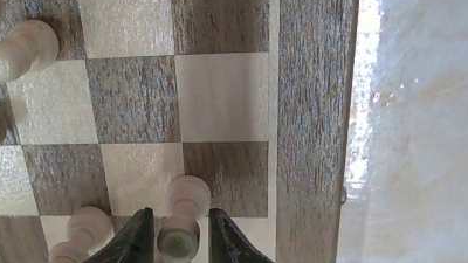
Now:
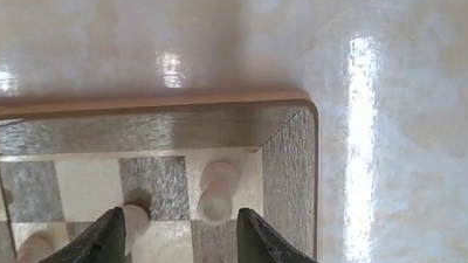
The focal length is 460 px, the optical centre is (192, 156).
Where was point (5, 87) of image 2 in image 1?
out of view
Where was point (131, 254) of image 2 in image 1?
[80, 17]
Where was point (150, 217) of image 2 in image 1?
out of view
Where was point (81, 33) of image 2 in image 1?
out of view
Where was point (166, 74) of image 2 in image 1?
out of view
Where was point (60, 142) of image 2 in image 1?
out of view
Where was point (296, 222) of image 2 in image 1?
out of view
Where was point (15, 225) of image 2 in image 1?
out of view
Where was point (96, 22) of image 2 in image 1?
out of view
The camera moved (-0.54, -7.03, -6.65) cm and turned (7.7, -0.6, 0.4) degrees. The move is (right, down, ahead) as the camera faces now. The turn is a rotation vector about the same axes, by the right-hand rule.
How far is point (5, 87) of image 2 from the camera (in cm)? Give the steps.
Same point in image 1: out of view, so can't triangulate
Depth by eye ≈ 22.7 cm
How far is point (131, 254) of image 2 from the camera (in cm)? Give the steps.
Same point in image 1: (80, 17)
Lens distortion: small
With the camera's turn undone = (80, 17) rotated by (-7.7, 0.6, -0.4) degrees = (88, 83)
Parallax in y = 83 - 254 = -171 px
Pixels from centre = 83 - 156 = -73 px
Depth = (focal length · move down - pixels from centre · move ahead) / parallax = (460 · (-7.03) - (-73) · (-6.65)) / (-171) = (-3233.8 - 485.45) / (-171) = -3719.25 / (-171) = 21.8 cm
